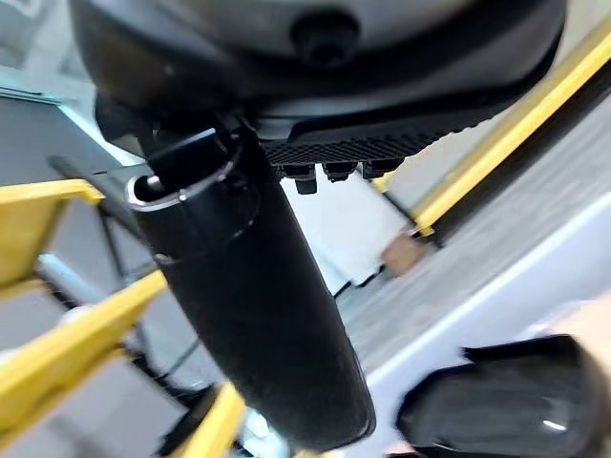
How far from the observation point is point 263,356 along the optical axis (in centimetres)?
7.8

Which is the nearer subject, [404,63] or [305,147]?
[404,63]

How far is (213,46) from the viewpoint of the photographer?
0.148 ft

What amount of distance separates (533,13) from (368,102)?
0.027 meters

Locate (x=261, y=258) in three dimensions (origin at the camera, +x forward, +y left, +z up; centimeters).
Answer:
(6.7, 1.0, -0.5)

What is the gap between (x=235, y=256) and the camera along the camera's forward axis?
64 millimetres

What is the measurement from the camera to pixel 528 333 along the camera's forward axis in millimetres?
409

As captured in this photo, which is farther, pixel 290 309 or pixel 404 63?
pixel 290 309

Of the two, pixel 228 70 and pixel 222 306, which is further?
pixel 222 306

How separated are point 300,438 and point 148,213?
0.284 ft

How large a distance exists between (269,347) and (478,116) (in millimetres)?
73

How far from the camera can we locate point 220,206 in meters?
0.059

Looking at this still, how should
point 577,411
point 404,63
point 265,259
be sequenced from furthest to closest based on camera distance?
point 577,411 > point 265,259 > point 404,63

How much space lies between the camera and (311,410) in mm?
90

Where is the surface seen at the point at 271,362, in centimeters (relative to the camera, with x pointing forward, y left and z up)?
(7.9, 0.9, -3.4)

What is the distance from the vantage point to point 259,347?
3.00 inches

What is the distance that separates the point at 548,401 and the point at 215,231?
427 millimetres

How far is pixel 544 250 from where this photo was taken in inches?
15.52

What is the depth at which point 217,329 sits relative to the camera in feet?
0.236

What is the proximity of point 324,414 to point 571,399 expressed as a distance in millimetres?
359

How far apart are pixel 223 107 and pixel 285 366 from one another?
2.66 inches

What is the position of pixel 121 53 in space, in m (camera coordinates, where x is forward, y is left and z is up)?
(0.047, 0.030, 0.030)

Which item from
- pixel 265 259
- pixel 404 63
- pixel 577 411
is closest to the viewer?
pixel 404 63
